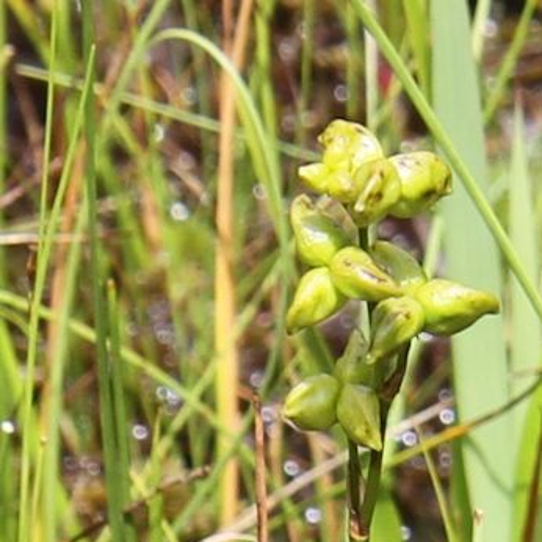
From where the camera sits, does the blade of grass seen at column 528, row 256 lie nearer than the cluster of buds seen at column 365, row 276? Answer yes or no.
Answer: no
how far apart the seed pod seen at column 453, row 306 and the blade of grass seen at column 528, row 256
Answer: 79 millimeters
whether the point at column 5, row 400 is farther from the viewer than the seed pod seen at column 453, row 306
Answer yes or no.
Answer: yes
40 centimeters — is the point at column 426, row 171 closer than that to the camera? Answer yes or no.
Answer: yes
